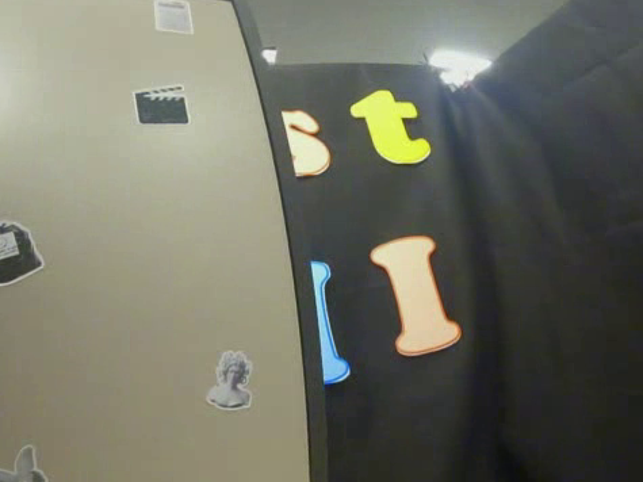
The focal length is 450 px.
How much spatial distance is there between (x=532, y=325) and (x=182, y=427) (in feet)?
2.770

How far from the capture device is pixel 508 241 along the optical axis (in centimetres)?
96.3

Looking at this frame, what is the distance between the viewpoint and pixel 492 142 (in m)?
1.029

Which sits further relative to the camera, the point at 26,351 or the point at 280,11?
the point at 280,11

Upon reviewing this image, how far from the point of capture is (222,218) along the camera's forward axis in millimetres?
317

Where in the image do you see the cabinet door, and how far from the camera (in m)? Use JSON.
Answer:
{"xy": [92, 351], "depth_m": 0.237}

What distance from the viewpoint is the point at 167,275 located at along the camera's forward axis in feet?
0.922

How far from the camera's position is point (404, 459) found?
80.8 cm

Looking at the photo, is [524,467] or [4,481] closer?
[4,481]

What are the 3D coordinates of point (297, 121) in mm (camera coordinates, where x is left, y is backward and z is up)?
(43, -1046, 336)

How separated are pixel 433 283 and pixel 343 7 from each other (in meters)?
1.257

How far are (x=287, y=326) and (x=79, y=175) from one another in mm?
201

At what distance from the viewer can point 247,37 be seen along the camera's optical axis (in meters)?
0.386

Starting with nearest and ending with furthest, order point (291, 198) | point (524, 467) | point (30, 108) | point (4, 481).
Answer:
point (4, 481)
point (30, 108)
point (291, 198)
point (524, 467)

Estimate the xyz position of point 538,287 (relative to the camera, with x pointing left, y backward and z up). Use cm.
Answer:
(-49.5, -88.3, -9.0)

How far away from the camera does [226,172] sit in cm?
32.9

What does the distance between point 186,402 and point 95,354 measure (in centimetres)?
7.6

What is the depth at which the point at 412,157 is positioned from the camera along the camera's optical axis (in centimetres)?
107.5
